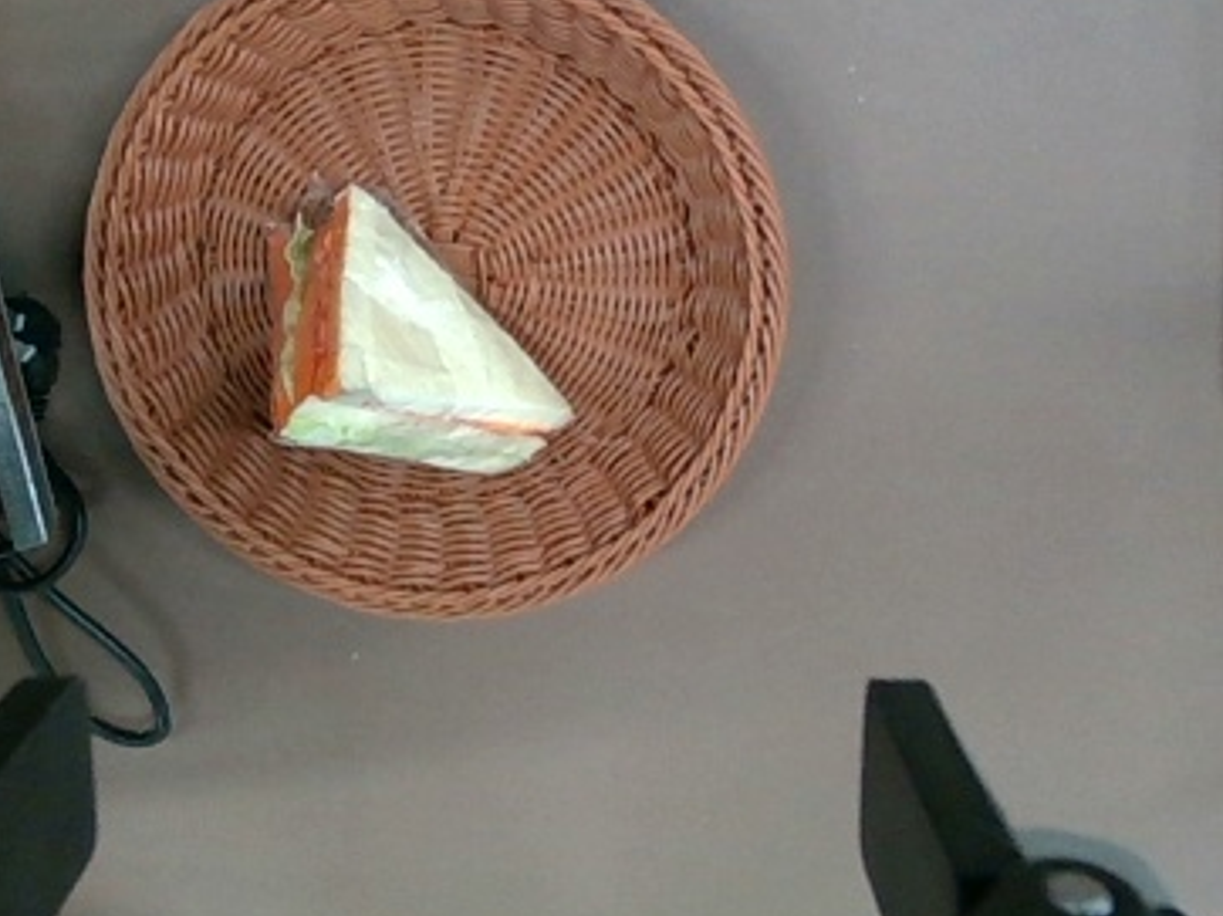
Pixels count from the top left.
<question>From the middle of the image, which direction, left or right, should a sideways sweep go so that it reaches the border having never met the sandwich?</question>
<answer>right</answer>
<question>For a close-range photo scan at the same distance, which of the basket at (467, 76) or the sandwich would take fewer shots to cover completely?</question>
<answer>the sandwich</answer>
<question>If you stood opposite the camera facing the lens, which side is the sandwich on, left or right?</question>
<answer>right</answer>
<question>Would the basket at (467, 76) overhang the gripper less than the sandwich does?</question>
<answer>no</answer>
